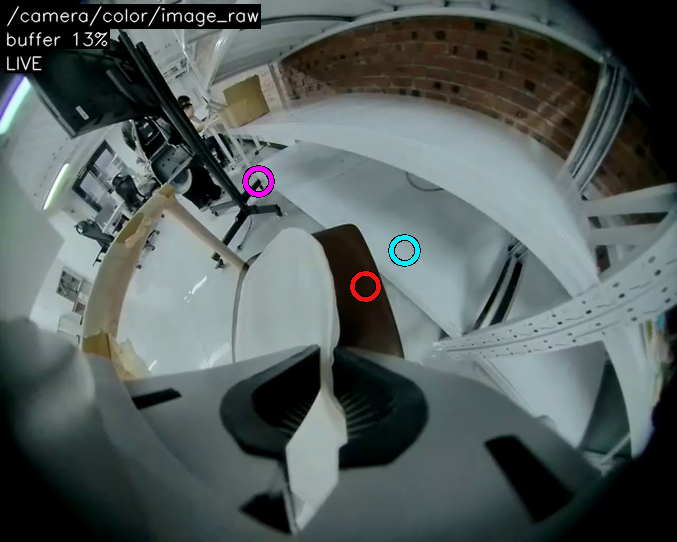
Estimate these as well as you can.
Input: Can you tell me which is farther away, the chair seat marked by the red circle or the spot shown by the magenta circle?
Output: The spot shown by the magenta circle.
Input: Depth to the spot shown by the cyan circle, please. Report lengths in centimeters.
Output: 59.3 cm.
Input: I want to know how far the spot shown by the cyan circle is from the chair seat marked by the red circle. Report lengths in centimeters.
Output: 37.7 cm.
